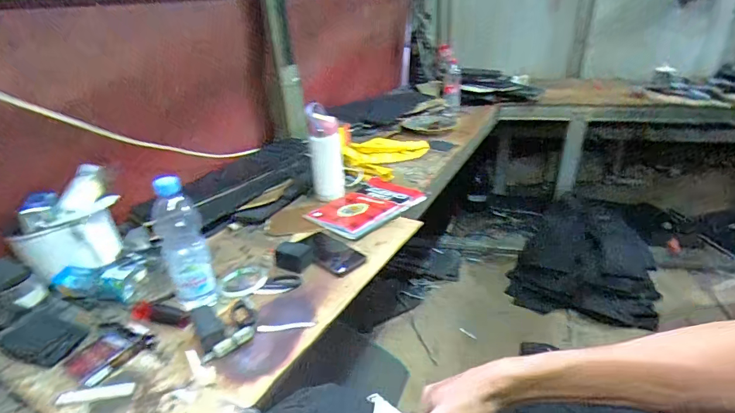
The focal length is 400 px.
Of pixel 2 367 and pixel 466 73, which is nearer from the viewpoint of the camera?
pixel 2 367

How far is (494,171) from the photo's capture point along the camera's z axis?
2321 millimetres

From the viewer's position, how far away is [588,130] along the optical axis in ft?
5.95

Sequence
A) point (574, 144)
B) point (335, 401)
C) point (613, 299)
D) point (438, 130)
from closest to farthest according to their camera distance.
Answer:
point (335, 401), point (438, 130), point (613, 299), point (574, 144)

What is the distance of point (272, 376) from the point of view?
21.95 inches

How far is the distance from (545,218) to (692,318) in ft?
2.67

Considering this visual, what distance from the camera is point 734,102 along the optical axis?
65.53 inches

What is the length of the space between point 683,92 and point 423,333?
60.53 inches

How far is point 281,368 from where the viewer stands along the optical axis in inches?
22.24

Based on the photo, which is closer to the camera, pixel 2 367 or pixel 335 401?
pixel 335 401

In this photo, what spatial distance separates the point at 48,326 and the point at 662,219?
9.065 feet

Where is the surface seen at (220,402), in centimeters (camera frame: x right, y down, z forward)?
(-19.1, 25.5, 51.3)

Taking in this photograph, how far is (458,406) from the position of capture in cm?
39.0

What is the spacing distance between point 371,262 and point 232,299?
0.26m

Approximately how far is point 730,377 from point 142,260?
0.91m

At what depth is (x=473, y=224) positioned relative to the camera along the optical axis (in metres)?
2.24

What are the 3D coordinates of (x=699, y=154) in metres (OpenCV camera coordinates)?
(1.780, -0.278, 2.120)

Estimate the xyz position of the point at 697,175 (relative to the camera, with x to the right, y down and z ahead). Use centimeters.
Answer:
(181.6, -17.2, 217.4)

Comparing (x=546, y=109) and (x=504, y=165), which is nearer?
(x=546, y=109)

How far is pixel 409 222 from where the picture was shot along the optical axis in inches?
35.20

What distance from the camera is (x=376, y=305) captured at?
170.9 cm

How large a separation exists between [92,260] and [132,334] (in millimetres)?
256

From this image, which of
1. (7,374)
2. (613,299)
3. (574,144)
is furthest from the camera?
(574,144)
